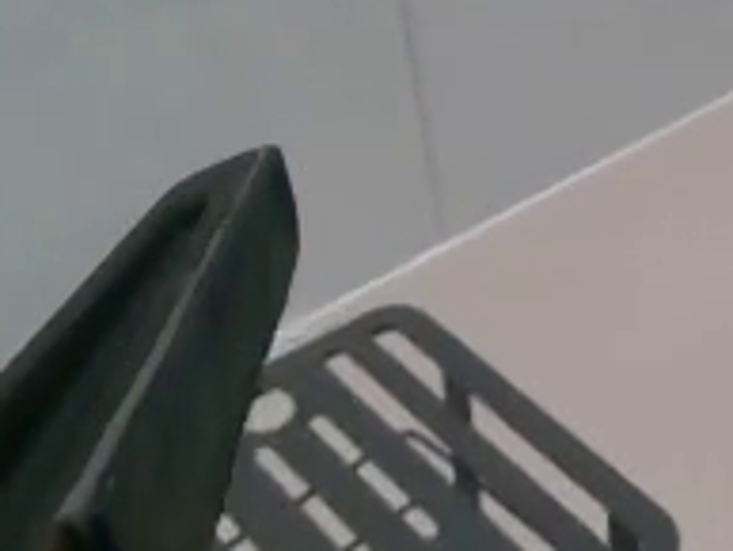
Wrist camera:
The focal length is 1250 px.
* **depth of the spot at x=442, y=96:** 797mm
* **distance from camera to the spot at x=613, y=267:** 800mm
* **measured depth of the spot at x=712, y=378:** 692mm
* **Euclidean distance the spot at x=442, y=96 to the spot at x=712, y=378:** 250mm
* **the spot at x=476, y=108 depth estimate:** 817mm
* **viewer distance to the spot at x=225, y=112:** 713mm
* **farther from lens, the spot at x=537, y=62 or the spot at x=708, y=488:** the spot at x=537, y=62
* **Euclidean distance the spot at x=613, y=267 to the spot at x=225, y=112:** 263mm
